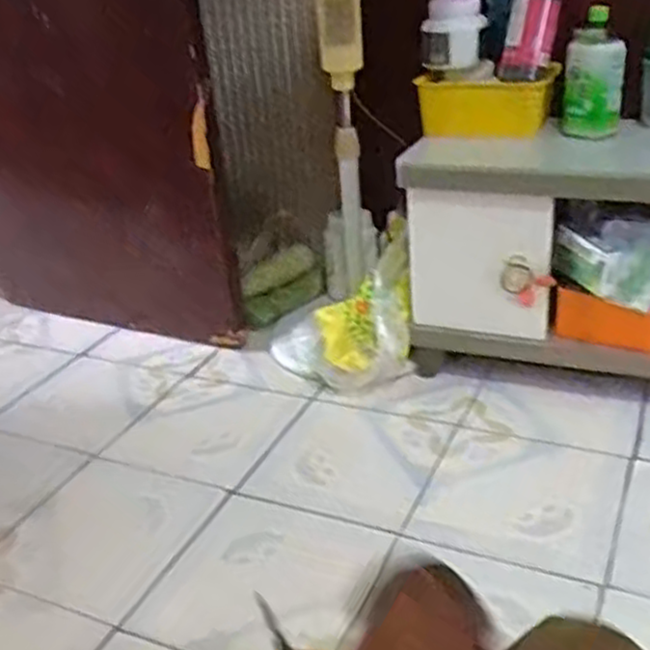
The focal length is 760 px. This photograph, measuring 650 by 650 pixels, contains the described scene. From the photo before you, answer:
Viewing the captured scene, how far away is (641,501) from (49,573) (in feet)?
2.887

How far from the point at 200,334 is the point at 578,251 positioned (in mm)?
1055

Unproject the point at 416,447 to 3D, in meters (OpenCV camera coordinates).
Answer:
(0.155, 0.209, 1.289)

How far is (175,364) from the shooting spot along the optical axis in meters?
1.634

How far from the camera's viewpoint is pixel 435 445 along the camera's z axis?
129.4cm

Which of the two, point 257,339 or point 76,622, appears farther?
point 257,339

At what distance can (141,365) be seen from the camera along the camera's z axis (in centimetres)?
164.3

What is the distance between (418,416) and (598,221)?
1.489 feet

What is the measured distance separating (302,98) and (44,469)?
96.5 cm

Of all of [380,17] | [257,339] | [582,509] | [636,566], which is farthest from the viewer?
[257,339]

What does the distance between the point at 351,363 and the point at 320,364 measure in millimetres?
65

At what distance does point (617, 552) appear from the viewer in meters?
1.037

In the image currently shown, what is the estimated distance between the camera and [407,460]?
4.160ft

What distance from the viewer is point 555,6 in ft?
4.146

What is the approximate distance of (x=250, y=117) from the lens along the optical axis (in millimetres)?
1693

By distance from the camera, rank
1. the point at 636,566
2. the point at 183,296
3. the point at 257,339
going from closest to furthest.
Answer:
the point at 636,566, the point at 257,339, the point at 183,296

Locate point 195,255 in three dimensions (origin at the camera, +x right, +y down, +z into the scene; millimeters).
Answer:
(-330, -178, 1939)

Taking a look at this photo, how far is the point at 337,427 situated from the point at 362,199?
47.3 centimetres

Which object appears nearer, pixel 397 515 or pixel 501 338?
pixel 397 515

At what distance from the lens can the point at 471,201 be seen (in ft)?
4.297

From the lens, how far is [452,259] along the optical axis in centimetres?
137.3

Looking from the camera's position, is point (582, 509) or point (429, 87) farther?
point (429, 87)

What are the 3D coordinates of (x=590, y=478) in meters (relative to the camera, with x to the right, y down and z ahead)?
(0.412, 0.239, 1.174)
